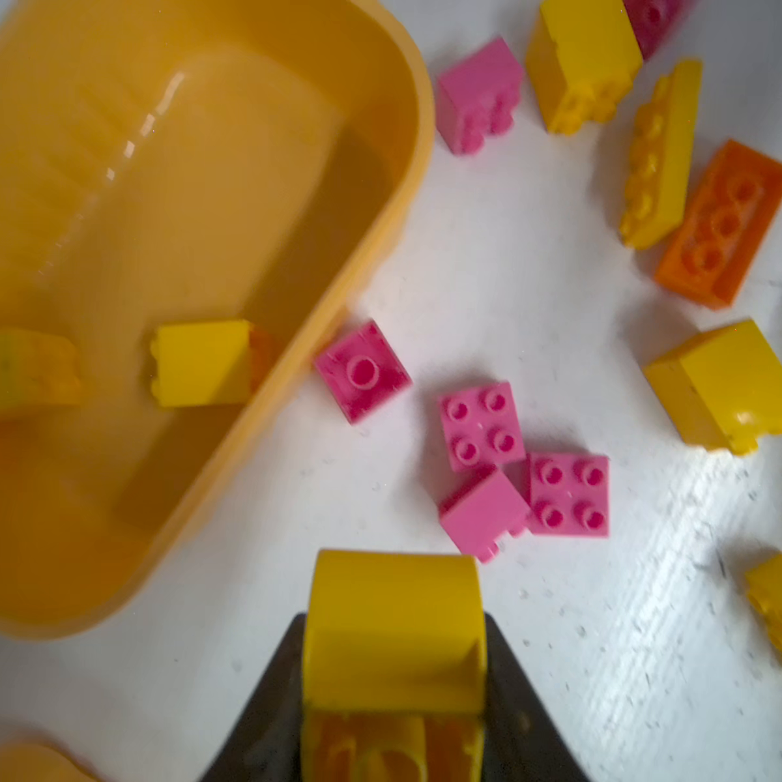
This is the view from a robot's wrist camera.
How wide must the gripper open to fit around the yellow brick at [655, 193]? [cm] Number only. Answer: 2.7
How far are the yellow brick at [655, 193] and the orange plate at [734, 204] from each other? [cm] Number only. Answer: 4.4
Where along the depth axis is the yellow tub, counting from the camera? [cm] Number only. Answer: 22.1
